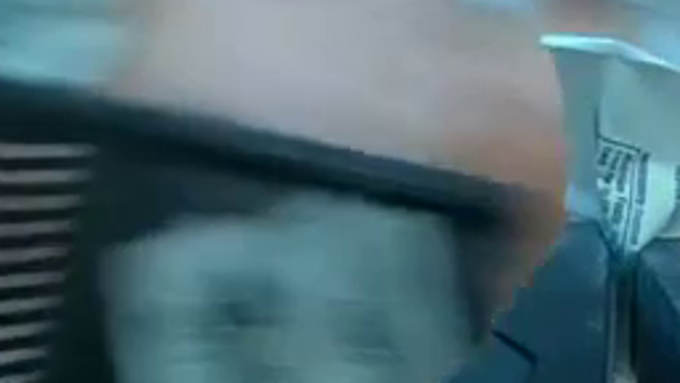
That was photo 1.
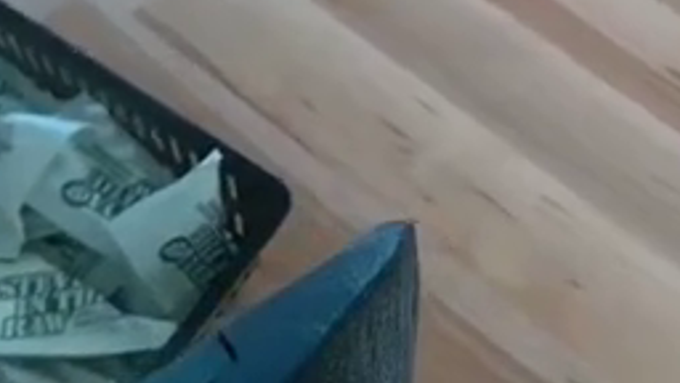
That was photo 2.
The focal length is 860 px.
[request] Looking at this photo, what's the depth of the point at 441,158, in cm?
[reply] 30.7
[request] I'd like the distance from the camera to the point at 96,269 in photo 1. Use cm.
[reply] 24.9
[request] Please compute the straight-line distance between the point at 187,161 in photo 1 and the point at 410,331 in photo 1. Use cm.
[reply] 7.3
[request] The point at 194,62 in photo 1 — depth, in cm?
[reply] 25.2
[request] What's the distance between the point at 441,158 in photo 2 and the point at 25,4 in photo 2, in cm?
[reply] 16.2
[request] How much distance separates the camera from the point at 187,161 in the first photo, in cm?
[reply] 23.5
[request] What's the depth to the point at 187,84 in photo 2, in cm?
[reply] 32.5
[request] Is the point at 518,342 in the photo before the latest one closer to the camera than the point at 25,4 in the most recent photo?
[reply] yes
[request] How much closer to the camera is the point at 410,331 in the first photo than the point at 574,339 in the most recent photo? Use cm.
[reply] 7.0
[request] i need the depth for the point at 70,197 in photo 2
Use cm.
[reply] 25.7
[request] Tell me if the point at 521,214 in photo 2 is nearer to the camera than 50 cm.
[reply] yes
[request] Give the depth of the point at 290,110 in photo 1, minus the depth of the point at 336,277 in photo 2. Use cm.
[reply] 14.6
